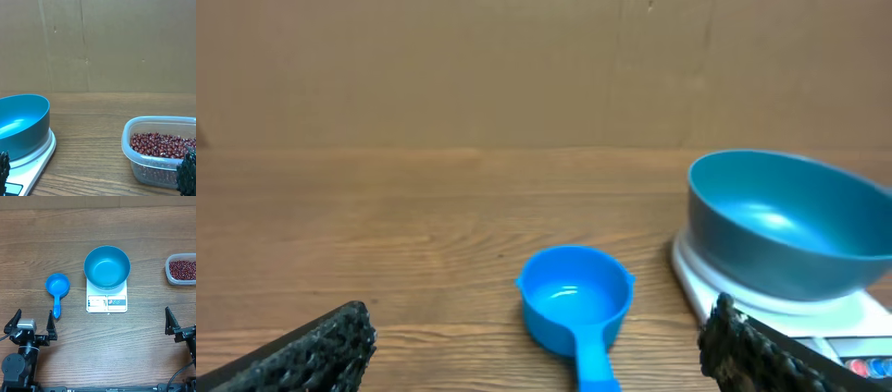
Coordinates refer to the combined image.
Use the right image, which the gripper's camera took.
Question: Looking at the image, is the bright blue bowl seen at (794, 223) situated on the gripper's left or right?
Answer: Right for the bright blue bowl seen at (794, 223).

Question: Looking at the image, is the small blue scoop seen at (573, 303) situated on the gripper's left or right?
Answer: Right for the small blue scoop seen at (573, 303).

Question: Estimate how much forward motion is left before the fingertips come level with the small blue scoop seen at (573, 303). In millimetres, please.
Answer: 164 millimetres or so.

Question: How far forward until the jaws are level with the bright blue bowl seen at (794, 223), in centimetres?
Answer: 23.7 centimetres along the approach axis.

